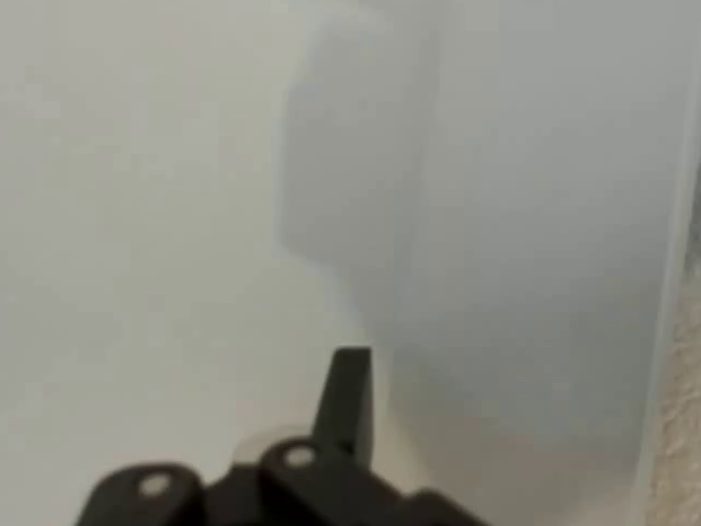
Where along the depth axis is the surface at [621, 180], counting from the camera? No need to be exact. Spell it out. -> sixteen centimetres
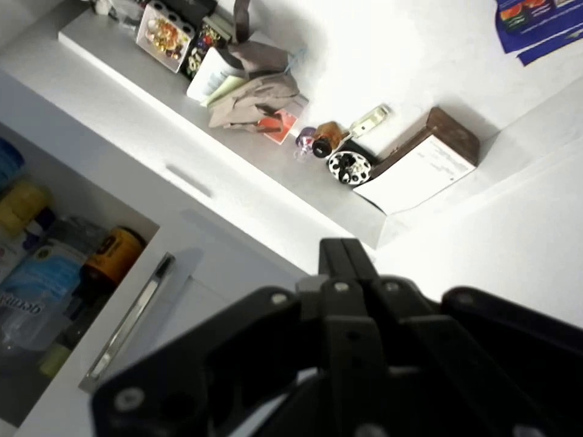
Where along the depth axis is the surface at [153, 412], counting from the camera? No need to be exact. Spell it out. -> eight centimetres
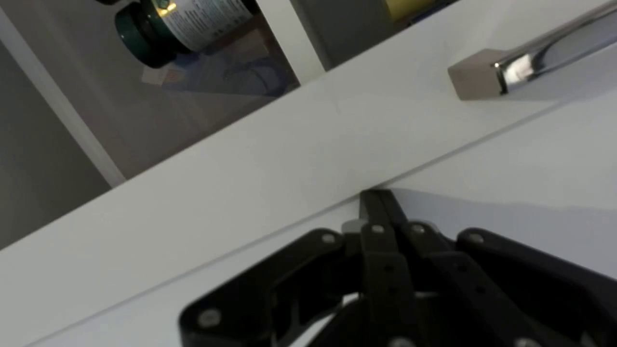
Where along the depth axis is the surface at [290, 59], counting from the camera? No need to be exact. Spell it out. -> nineteen centimetres
